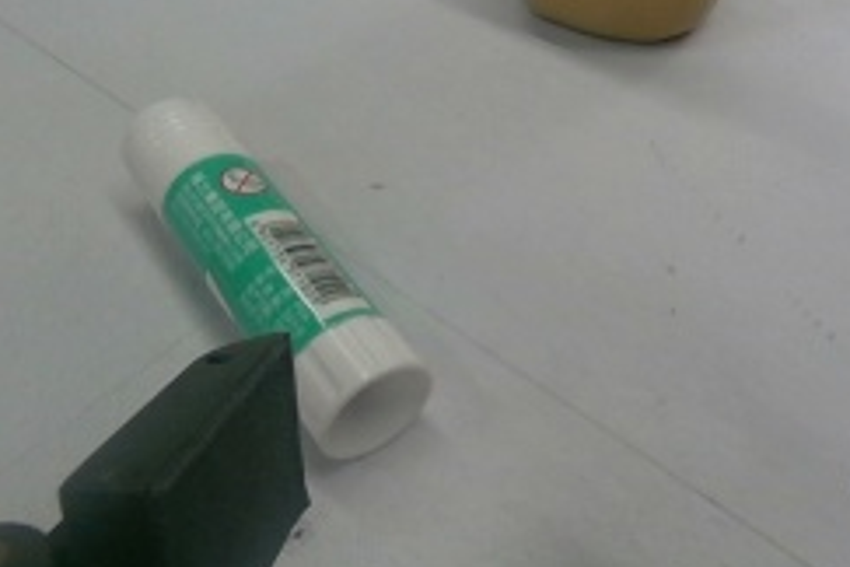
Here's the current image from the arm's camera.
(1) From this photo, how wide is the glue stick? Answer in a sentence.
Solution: It's about 2.2 cm across.
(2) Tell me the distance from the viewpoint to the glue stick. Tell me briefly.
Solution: 14.6 cm from the camera.
